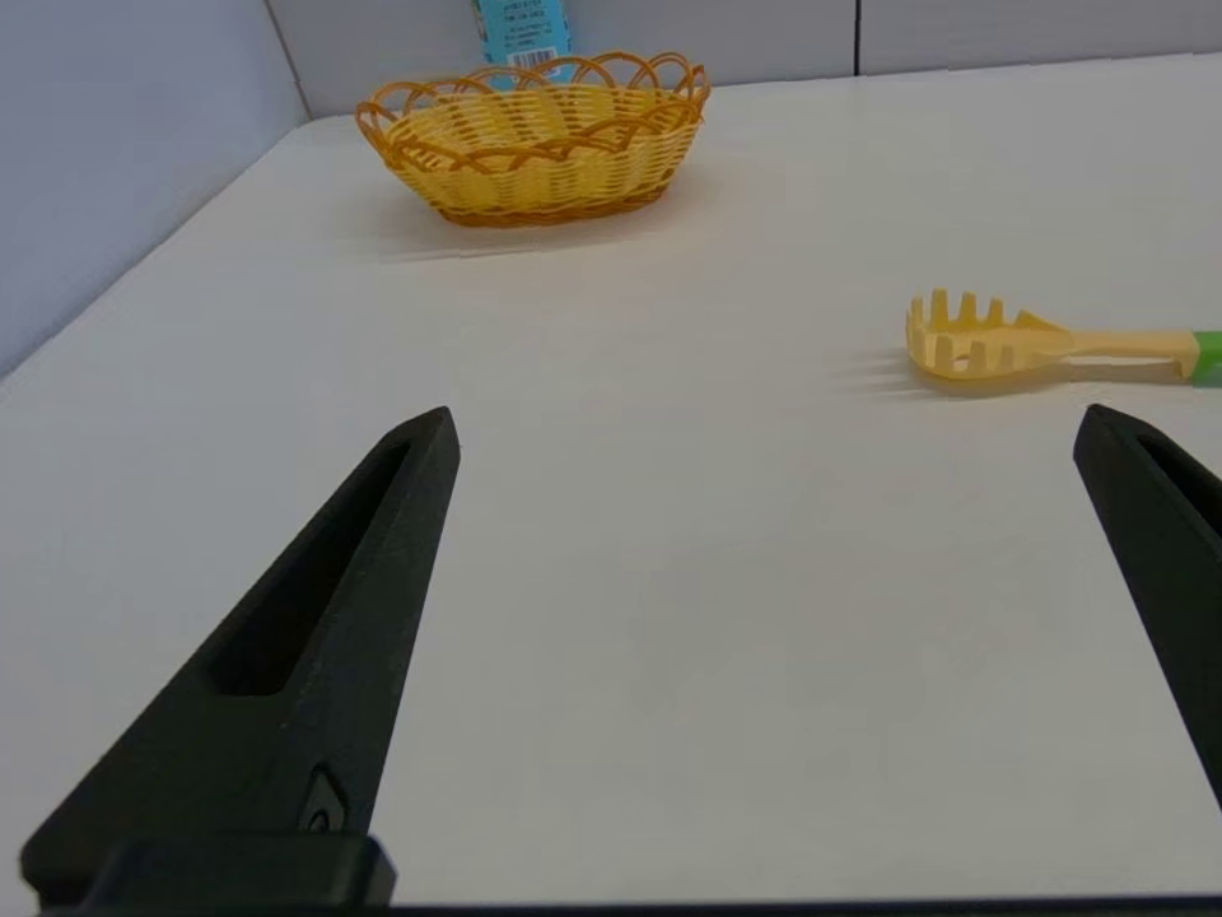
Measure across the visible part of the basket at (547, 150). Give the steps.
Actual span ≈ 15.8 cm
Edge pixels: (387, 165), (700, 119)
Span in pixels = √((700 − 387)² + (165 − 119)²) = 316 px
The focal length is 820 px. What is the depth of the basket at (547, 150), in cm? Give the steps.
Depth = focal length × actual span ÷ span in pixels = 820 × 15.8 ÷ 316 = 41.0 cm
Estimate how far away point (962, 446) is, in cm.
26.9
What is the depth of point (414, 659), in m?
0.220
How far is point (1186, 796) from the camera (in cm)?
17.6
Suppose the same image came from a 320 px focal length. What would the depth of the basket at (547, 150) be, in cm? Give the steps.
Depth = focal length × actual span ÷ span in pixels = 320 × 15.8 ÷ 316 = 16.0 cm
